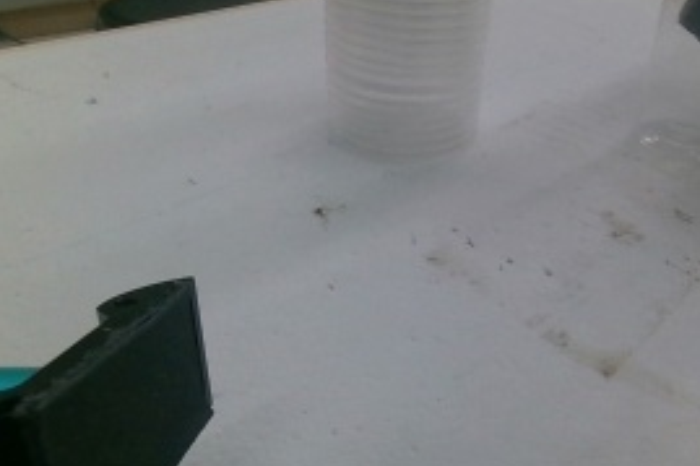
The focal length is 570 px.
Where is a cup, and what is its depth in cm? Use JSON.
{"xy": [404, 27], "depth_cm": 21.5}
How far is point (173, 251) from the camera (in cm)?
19.5
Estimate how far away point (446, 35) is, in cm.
22.1
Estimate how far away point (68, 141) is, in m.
0.249
